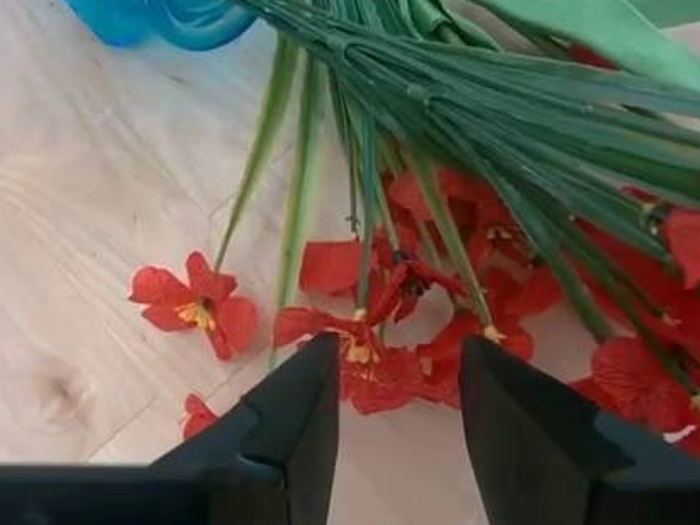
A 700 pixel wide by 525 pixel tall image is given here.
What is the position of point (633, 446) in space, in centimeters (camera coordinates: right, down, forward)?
(3.3, 2.1, 6.4)

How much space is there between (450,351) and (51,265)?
0.419ft

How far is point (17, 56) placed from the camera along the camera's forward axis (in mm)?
195

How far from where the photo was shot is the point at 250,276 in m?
0.17

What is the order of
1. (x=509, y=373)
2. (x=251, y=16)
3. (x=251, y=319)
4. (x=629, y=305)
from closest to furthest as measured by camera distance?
(x=509, y=373) < (x=629, y=305) < (x=251, y=319) < (x=251, y=16)

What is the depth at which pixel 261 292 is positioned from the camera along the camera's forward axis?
0.17 metres

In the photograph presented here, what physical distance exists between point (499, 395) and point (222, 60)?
0.15m

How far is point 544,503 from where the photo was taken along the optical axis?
2.77 inches

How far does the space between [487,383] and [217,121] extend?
13.3cm

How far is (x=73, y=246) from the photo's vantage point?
176mm

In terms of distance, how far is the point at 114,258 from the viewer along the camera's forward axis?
174 mm

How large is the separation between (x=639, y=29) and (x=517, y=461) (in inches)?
4.70

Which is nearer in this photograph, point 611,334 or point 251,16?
point 611,334

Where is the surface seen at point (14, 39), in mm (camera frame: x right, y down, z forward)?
(-122, -81, 197)

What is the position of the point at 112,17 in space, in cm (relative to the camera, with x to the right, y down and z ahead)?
(-7.7, -7.9, 17.6)

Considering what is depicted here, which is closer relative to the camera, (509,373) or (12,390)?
(509,373)

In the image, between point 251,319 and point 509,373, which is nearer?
point 509,373

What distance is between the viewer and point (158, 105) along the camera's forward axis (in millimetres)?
186

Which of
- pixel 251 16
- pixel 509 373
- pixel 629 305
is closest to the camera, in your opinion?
pixel 509 373

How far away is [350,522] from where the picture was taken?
151mm

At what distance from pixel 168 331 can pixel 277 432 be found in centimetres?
11.1

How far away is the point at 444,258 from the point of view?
15.0 centimetres
